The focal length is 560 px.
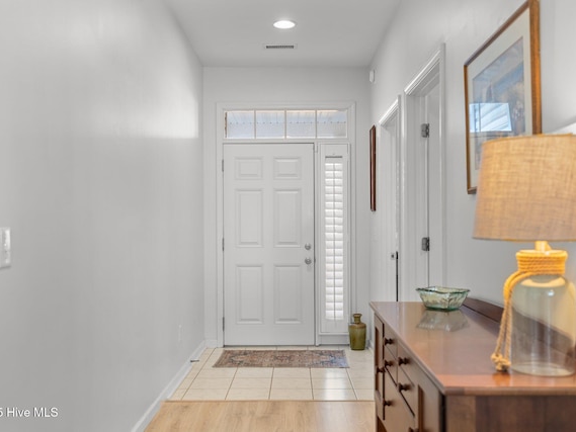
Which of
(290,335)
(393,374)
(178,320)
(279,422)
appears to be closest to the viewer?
(393,374)

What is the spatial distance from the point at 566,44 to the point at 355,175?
383 centimetres

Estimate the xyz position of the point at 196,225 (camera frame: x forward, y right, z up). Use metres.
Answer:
(4.99, -0.81, -0.08)

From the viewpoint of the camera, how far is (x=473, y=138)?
227 centimetres

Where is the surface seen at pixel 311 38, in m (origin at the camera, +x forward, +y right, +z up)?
(4.57, 0.19, 1.44)

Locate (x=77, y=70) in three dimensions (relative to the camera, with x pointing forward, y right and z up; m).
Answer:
(2.23, -0.83, 0.58)

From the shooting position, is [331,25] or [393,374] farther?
[331,25]

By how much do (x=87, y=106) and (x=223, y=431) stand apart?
73.9 inches

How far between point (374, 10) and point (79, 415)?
3187mm

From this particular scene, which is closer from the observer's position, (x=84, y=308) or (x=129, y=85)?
(x=84, y=308)

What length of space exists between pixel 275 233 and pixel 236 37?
1845 millimetres

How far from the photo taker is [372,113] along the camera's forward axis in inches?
206

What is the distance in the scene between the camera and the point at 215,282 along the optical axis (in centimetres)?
537

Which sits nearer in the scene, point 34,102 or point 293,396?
point 34,102

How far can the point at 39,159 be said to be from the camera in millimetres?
1895

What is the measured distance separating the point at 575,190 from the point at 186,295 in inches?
144

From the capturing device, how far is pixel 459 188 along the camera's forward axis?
249cm

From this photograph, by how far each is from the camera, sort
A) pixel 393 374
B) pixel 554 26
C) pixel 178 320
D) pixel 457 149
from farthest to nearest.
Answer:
1. pixel 178 320
2. pixel 457 149
3. pixel 393 374
4. pixel 554 26

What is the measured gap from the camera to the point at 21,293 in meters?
1.77

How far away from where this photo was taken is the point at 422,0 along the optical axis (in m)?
3.20

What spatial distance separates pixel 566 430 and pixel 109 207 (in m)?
2.09

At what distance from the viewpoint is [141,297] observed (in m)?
3.17

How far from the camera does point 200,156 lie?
5.21 m
